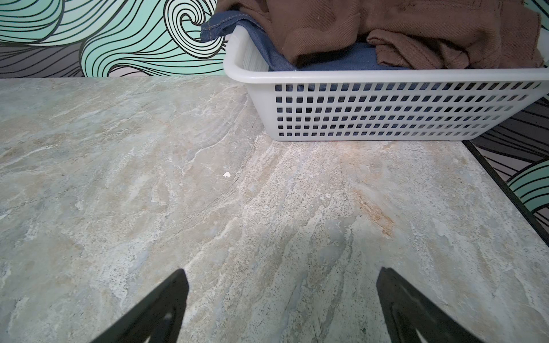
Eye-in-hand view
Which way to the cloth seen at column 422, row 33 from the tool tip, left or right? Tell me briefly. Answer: Right for the cloth seen at column 422, row 33.
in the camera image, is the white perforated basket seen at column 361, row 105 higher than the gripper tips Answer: Yes.
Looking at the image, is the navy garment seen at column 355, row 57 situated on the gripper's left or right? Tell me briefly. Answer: Confirmed: right.
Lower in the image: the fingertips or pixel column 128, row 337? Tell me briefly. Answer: Pixel column 128, row 337 is lower in the image.
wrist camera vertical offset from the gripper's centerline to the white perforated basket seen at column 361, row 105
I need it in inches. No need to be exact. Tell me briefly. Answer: You need 2 in up.
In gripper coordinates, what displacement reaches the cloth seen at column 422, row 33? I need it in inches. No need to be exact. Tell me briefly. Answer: Move 6 in right, 5 in up and 7 in forward.
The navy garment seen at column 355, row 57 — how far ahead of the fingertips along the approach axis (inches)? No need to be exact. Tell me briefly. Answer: Something like 7 in.
